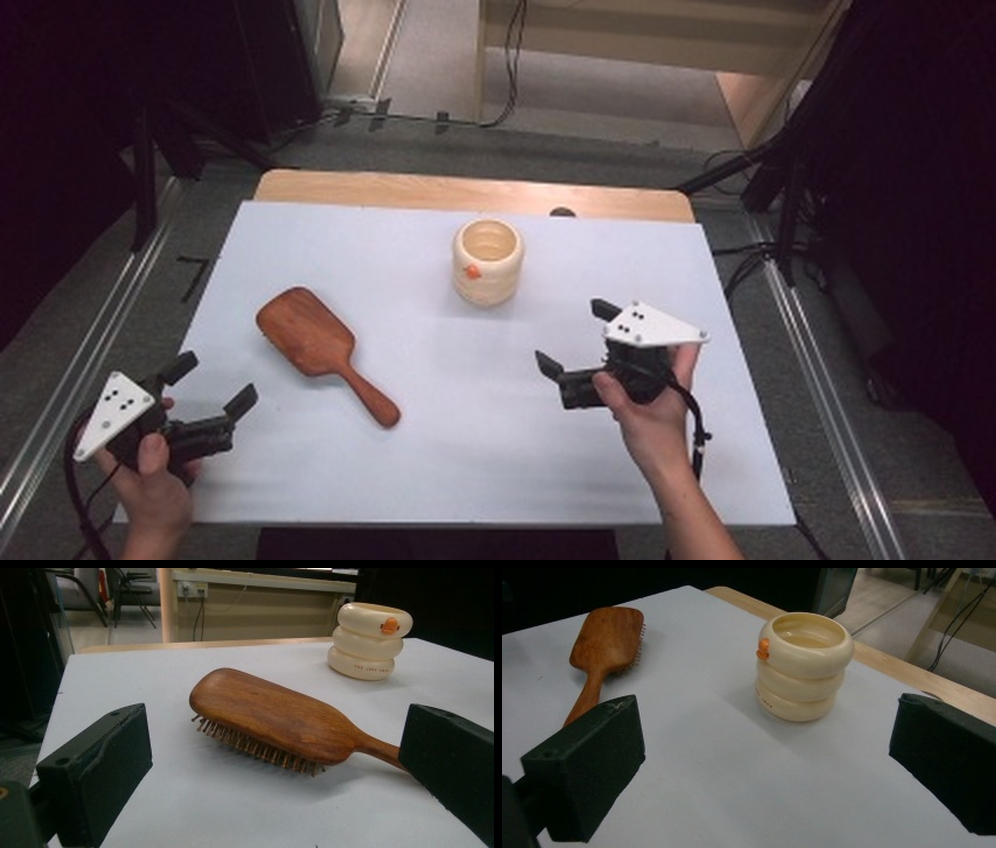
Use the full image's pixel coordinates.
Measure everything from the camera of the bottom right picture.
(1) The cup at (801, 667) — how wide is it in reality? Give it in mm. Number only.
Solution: 101
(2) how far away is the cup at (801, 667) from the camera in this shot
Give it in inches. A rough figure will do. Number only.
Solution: 10
